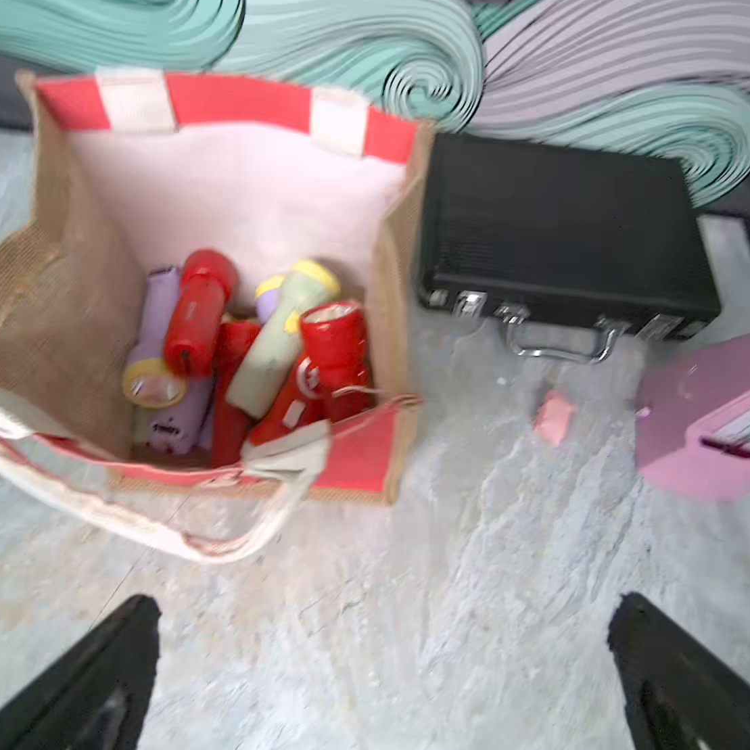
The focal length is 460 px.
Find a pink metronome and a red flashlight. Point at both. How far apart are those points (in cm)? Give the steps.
Pink metronome: at (730, 406), depth ≈ 35.4 cm
Red flashlight: at (207, 268), depth ≈ 39.6 cm
Gap across the image ≈ 43.4 cm
Depth gap = 39.6 - 35.4 = 4.2 cm
Distance = √(gap across the image² + depth gap²) = √(43.4² + 4.2²) = 43.6 cm
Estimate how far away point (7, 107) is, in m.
0.60
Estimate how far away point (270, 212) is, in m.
0.36
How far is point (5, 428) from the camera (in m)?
0.23
